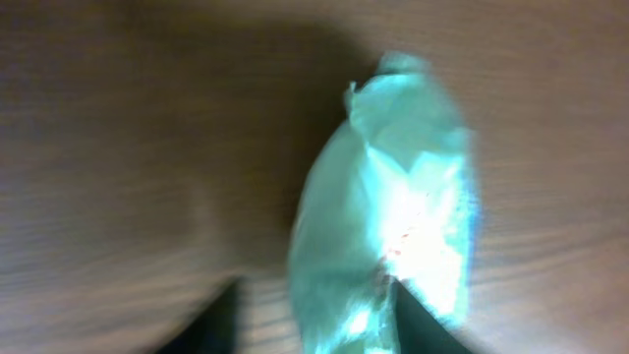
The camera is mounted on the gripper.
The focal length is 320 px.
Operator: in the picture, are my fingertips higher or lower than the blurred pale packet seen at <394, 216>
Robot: lower
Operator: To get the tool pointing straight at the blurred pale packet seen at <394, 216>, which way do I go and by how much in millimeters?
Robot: 22 right; 26 up
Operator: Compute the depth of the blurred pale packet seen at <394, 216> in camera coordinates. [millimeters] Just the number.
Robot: 85
